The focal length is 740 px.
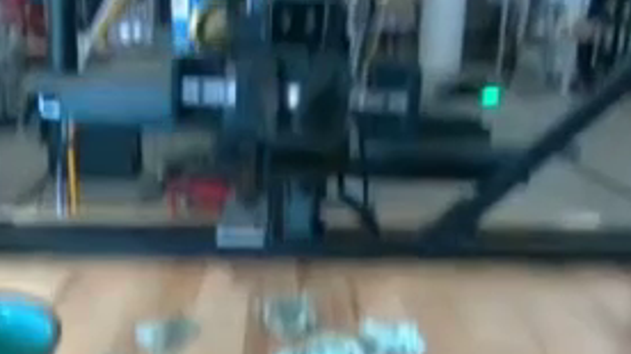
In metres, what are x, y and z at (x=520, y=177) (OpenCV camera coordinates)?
(0.206, 0.003, 0.808)

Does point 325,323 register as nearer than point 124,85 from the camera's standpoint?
Yes

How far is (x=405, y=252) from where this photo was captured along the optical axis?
0.722 meters

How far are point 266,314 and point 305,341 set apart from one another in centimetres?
4.8

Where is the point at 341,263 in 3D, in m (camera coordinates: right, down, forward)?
(0.022, 0.081, 0.694)

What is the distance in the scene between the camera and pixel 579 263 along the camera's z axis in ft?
2.411

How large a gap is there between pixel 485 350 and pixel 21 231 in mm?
444

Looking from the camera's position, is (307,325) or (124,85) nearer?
(307,325)

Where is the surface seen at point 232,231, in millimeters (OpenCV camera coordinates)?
(-83, 54, 724)

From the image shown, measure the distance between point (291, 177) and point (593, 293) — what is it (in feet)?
0.936

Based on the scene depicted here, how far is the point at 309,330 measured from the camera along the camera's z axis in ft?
1.831

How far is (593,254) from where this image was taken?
754 mm

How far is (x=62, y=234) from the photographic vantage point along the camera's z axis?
705mm

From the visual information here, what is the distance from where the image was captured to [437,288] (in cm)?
65.6

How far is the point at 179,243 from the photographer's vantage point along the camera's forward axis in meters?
0.716

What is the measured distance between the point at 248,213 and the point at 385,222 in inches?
5.89

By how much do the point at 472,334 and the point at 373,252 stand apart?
0.156 m

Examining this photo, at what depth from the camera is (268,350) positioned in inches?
20.60

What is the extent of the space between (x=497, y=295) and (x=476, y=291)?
0.017 meters

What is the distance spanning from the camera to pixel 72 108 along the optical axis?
44.26 inches
